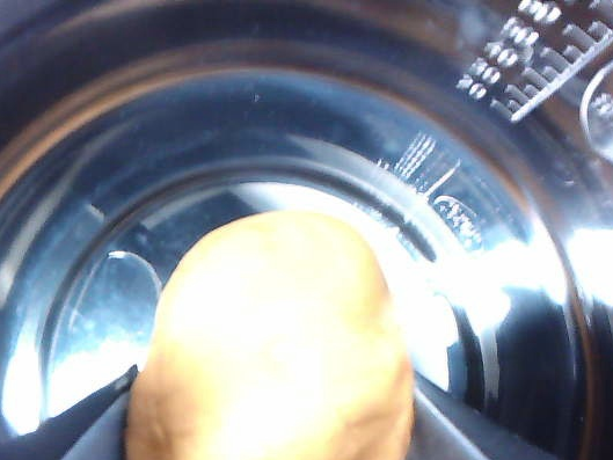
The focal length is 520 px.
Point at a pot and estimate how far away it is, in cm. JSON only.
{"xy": [28, 232], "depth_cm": 15.7}
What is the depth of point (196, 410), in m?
0.095
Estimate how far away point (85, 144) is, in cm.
15.1
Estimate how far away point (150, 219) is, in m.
0.176
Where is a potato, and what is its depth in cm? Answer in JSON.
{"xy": [270, 384], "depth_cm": 9.3}
